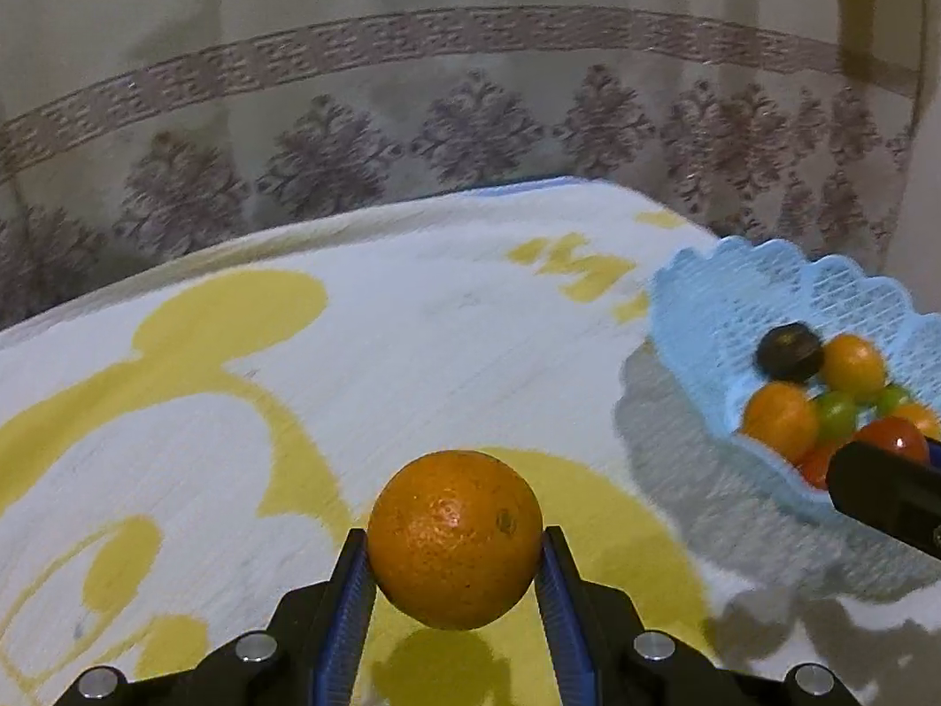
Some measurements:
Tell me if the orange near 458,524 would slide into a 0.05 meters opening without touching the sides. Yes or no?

Yes

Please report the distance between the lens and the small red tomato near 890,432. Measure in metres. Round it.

0.11 meters

